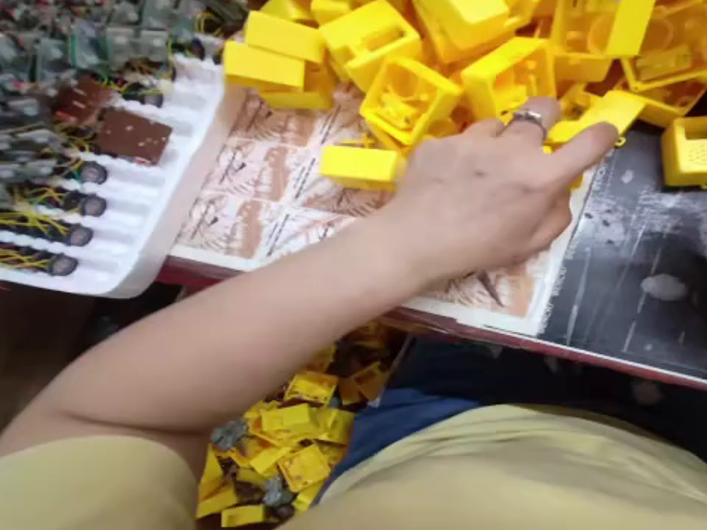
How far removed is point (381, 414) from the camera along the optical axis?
41.0cm

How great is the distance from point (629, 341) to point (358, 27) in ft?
0.882

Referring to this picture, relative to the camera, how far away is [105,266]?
0.319m

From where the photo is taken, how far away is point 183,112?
1.093ft

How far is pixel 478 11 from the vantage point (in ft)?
0.736

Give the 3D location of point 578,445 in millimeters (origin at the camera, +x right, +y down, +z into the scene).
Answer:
(148, 157, 284)

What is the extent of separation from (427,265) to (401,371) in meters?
0.283

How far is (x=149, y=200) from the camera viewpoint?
12.37 inches

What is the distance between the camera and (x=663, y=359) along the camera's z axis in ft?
0.744

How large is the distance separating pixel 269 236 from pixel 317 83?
0.134 meters

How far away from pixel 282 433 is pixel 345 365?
123 millimetres

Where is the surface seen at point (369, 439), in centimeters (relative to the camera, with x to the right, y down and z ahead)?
(1.7, 20.9, 41.8)

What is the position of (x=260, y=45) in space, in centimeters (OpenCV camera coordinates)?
(-4.9, -16.0, 27.7)

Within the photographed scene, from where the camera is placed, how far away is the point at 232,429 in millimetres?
466

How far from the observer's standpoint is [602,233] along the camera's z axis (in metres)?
0.252

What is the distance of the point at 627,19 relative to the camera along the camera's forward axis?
20.5 centimetres
